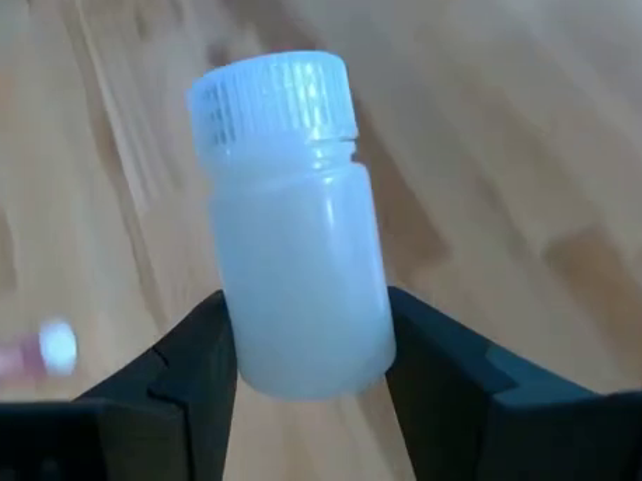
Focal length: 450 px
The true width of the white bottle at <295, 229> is 3.2 cm.
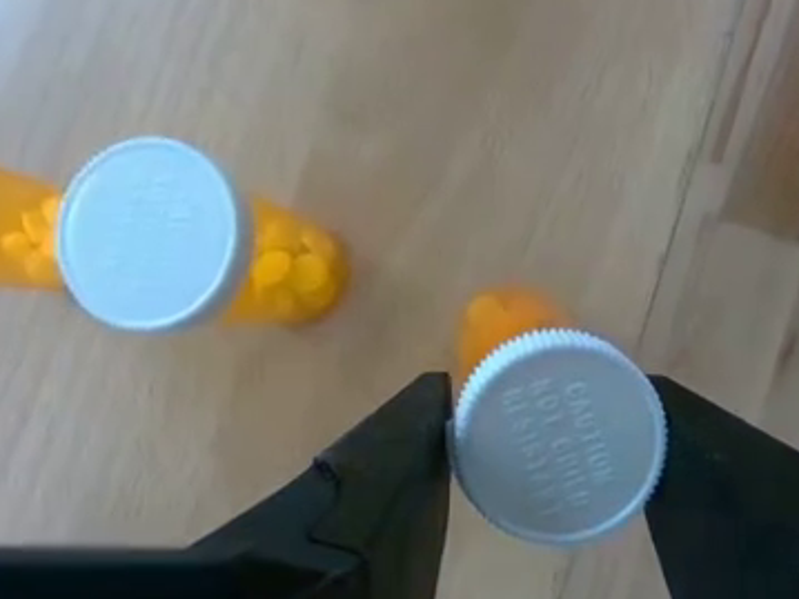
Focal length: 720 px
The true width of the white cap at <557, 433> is 2.7 cm.
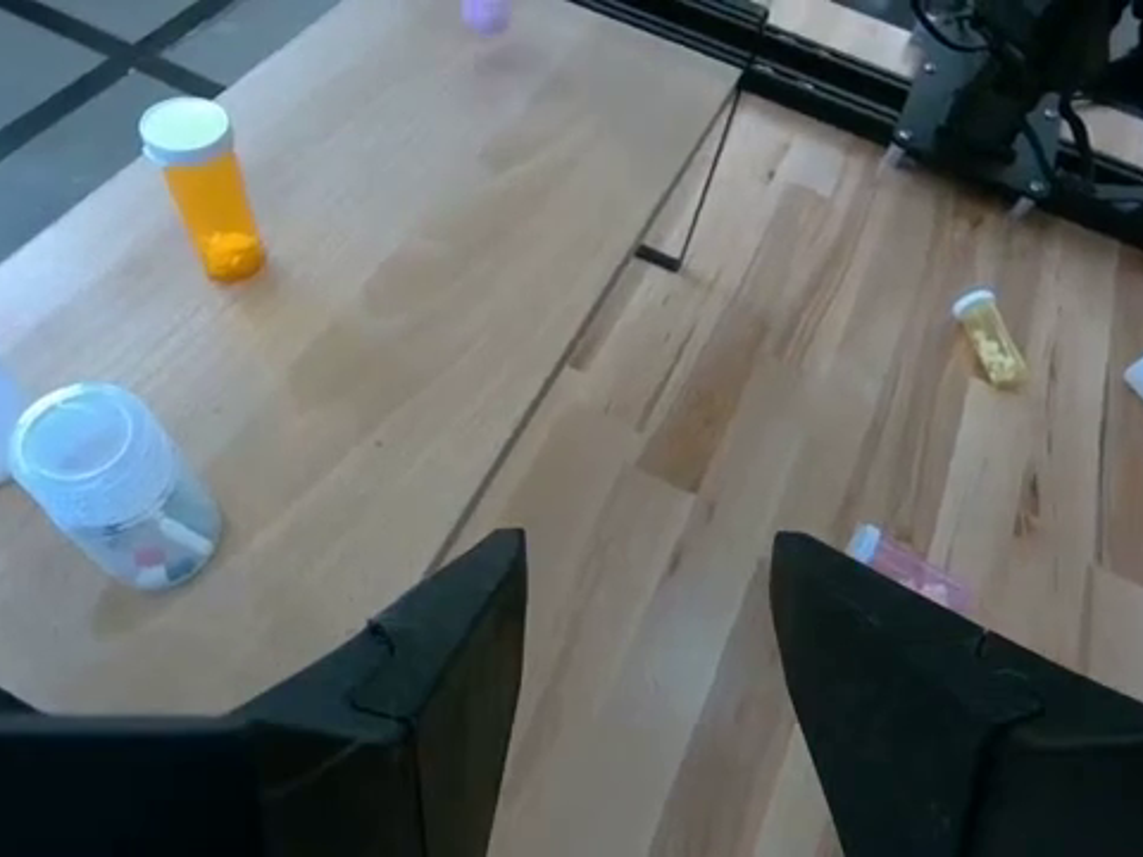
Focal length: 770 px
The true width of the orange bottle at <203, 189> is 2.4 cm.
